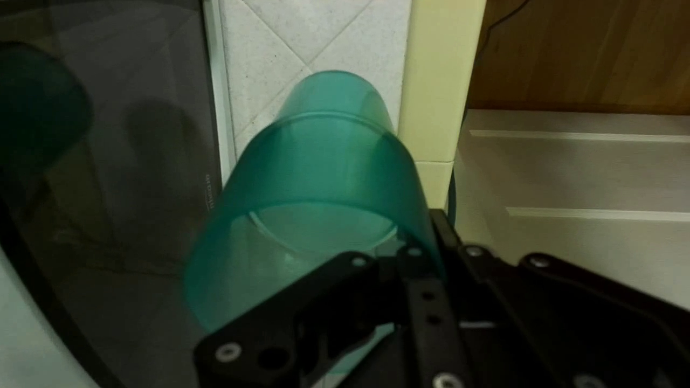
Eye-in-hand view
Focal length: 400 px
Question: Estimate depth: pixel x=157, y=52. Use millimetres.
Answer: Around 225 millimetres.

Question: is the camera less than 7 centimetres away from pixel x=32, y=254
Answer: nope

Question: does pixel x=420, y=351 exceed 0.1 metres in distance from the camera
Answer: nope

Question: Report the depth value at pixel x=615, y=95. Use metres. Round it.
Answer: That's 1.19 metres.

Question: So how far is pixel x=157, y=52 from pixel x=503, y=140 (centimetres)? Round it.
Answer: About 100 centimetres, straight-line.

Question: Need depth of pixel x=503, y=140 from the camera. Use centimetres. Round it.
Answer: Its depth is about 107 centimetres.

